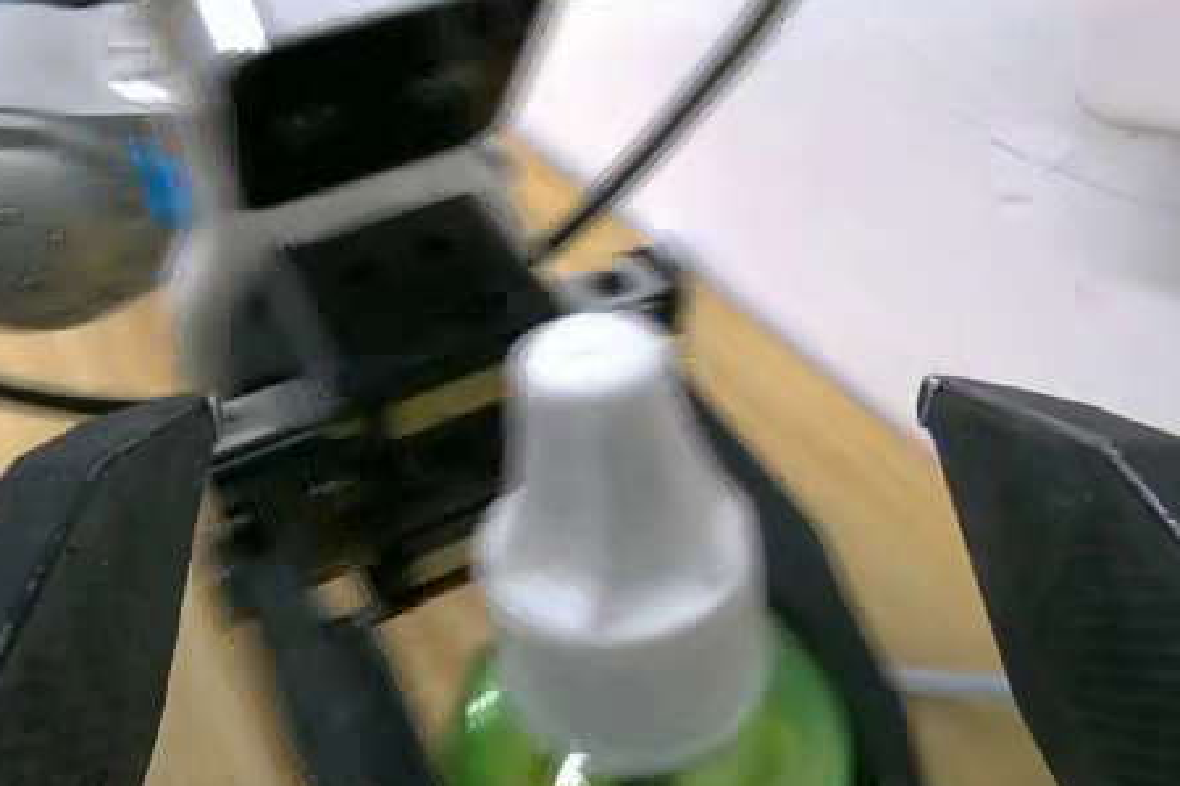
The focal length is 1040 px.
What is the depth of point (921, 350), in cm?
39.1
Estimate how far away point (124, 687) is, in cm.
7.8
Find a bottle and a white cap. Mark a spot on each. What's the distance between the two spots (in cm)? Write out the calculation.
Bottle: pixel (647, 761), depth ~ 10.7 cm
White cap: pixel (618, 561), depth ~ 9.7 cm
Difference across the image ~ 2.3 cm
Depth difference = 10.7 - 9.7 = 1.0 cm
Distance = sqrt(difference across the image**2 + depth difference**2) = sqrt(2.3**2 + 1.0**2) = 2.5 cm
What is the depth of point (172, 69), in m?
0.126
